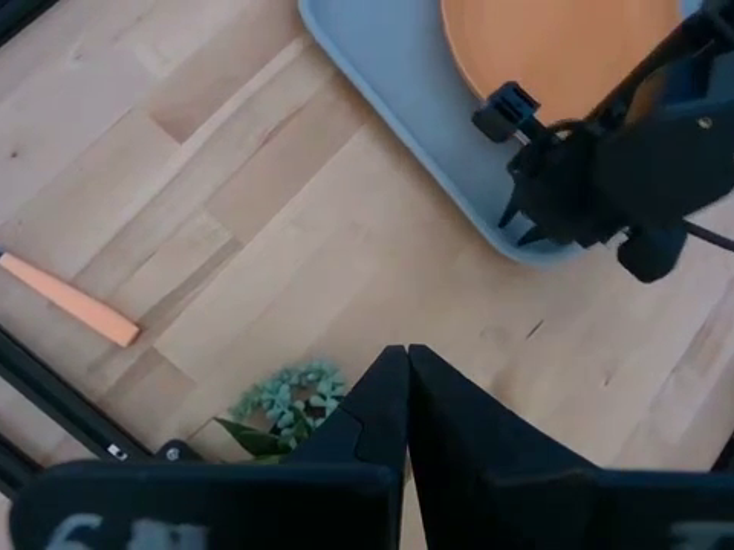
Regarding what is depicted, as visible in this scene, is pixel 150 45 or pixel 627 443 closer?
pixel 150 45

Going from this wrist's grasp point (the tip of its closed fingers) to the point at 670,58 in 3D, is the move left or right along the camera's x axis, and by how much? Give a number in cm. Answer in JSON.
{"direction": "right", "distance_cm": 16.9}

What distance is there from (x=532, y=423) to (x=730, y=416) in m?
0.22

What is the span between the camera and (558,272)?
0.47 m

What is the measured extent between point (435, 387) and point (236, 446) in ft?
1.11

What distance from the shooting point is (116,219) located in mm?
379

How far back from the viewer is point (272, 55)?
0.42 m

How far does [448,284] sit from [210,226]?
208 millimetres

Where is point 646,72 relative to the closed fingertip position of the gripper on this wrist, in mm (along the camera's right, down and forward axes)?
(166, -146, 200)

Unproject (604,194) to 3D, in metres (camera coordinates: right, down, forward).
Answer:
(0.148, -0.050, 0.310)

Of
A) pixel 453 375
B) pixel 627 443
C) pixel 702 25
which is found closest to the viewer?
pixel 453 375

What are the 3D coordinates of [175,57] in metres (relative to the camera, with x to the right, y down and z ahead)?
(-0.158, -0.180, 0.403)

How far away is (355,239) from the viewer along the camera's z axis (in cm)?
42.3

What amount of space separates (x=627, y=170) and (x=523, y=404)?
24.5 centimetres

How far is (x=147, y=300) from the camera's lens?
0.38 m

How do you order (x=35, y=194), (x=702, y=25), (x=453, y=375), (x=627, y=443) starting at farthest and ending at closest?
1. (x=627, y=443)
2. (x=35, y=194)
3. (x=702, y=25)
4. (x=453, y=375)

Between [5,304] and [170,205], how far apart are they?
0.454ft

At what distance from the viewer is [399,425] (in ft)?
0.22

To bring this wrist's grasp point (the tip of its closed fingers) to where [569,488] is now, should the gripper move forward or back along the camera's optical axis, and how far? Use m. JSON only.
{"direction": "back", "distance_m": 0.070}

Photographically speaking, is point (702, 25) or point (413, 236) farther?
point (413, 236)

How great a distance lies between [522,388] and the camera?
17.50 inches

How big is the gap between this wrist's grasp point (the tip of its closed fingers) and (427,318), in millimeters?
324

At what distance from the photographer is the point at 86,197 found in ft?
1.23

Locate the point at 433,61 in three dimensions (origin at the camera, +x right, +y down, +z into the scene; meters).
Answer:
(0.061, -0.196, 0.457)

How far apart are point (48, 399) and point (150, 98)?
9.54 inches

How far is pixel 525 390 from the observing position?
0.45m
